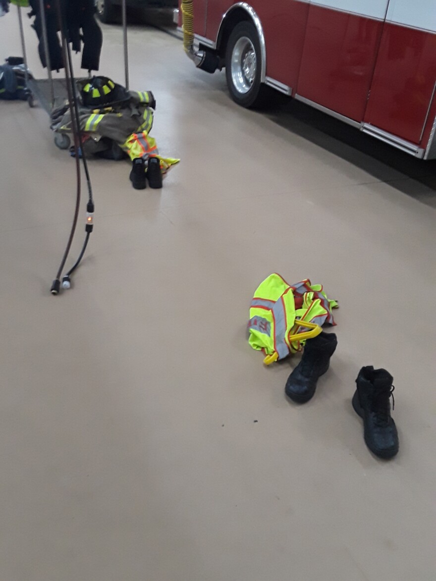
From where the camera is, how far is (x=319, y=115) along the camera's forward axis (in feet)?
19.1

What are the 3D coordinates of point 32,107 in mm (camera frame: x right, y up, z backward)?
(-1905, 1877, -5391)

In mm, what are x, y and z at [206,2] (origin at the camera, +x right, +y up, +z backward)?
(-131, 3244, -5918)

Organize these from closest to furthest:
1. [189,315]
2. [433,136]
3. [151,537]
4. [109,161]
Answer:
[151,537]
[189,315]
[433,136]
[109,161]

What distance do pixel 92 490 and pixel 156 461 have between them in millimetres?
246

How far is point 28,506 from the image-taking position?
69.2 inches

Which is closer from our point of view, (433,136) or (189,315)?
(189,315)

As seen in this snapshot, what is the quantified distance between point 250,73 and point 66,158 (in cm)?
246

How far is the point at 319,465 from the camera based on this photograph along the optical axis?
1967 millimetres

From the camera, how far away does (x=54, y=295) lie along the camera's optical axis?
2736mm

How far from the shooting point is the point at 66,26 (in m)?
4.41

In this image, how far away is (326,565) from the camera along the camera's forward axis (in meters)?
1.65

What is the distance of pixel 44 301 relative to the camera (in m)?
2.69

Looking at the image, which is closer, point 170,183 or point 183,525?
point 183,525

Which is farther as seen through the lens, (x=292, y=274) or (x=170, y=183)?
(x=170, y=183)

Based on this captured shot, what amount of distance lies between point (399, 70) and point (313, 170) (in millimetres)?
1014

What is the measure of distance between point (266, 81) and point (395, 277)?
2.95 m

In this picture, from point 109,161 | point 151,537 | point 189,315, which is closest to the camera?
point 151,537

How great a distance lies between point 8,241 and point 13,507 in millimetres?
1831

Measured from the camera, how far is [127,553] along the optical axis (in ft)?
5.42

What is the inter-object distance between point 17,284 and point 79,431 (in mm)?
1096

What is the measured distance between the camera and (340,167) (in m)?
4.56

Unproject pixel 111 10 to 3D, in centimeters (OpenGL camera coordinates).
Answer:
(-199, 521, -977)
